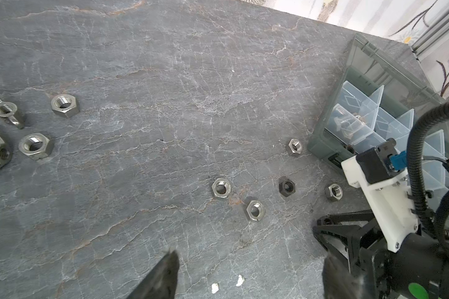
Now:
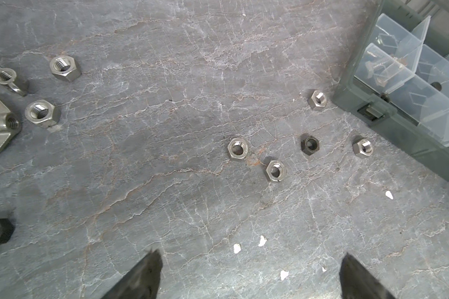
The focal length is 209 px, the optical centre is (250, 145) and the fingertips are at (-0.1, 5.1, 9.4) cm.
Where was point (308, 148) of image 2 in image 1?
[285, 190]
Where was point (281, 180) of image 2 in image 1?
[260, 219]
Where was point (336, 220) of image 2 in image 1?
[310, 260]
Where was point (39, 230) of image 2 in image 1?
[10, 265]
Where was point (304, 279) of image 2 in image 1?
out of view
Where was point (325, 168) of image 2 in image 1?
[300, 210]
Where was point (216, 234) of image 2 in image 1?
[195, 272]
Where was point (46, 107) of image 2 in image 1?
[41, 140]
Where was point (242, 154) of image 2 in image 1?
[225, 194]
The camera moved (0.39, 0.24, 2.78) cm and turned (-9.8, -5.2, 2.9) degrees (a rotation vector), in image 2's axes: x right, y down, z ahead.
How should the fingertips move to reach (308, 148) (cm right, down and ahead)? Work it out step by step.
Same point in image 1: (285, 190)
Lens distortion: small
Corrected for the turn = (285, 190) rotated by (9.8, 5.2, -2.9) degrees = (305, 152)
Disparity in y = 152 - 148 = 4 px, too small to triangulate
Depth: about 26.8 cm
Right of the camera = (x - centre x) * depth / focal length = (308 - 250) * 26.8 / 209 = 7.4 cm
Down from the camera = (y - centre y) * depth / focal length = (148 - 145) * 26.8 / 209 = 0.4 cm
Offset = (right, down, depth) - fingertips = (7.4, 0.4, 26.8) - (-0.1, 5.1, 9.4) = (7.5, -4.7, 17.4) cm
Between the fingers? no
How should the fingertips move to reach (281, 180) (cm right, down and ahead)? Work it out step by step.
Same point in image 1: (260, 219)
Lens distortion: small
Corrected for the turn = (260, 219) rotated by (9.8, 5.2, -2.9) degrees = (281, 180)
Disparity in x = 281 - 281 = 0 px, too small to triangulate
Depth: about 24.9 cm
Right of the camera: about 3.7 cm
Down from the camera: about 3.9 cm
Offset = (right, down, depth) - fingertips = (3.7, 3.9, 24.9) - (-0.1, 5.1, 9.4) = (3.8, -1.2, 15.5) cm
Between the fingers? no
